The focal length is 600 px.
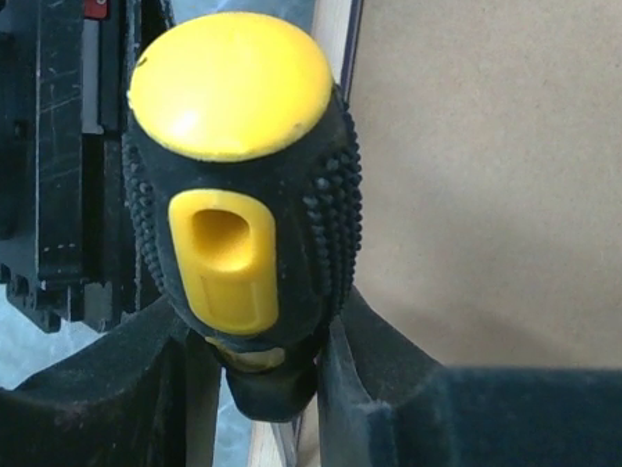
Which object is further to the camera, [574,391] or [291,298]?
[291,298]

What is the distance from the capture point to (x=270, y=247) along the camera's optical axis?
0.07 metres

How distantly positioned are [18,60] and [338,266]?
0.340 ft

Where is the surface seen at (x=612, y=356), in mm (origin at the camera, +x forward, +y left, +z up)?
(193, -95, -38)

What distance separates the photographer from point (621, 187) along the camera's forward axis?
193 mm

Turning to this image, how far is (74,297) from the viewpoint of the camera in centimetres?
14.4

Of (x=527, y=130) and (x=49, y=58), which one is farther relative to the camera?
(x=527, y=130)

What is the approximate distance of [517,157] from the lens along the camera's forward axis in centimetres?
20.5

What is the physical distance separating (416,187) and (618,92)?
0.07 m

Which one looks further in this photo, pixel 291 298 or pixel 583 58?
pixel 583 58

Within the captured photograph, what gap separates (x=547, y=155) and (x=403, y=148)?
0.161ft

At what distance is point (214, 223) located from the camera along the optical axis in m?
0.07

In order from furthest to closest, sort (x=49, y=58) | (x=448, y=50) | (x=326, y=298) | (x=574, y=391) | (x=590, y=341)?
1. (x=448, y=50)
2. (x=590, y=341)
3. (x=49, y=58)
4. (x=326, y=298)
5. (x=574, y=391)

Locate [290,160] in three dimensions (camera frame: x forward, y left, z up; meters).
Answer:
(0.065, 0.002, 0.008)

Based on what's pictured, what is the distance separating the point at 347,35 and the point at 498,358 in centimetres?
12.8

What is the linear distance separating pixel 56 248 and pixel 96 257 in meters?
0.01

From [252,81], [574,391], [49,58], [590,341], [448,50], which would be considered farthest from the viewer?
[448,50]

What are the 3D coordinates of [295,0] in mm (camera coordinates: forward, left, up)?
(248, 7, 99)

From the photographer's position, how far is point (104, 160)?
14.5cm

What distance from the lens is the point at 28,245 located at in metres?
0.14

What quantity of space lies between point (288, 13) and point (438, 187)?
0.330 feet

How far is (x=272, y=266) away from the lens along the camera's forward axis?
74mm

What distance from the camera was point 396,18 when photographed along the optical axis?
0.732 feet
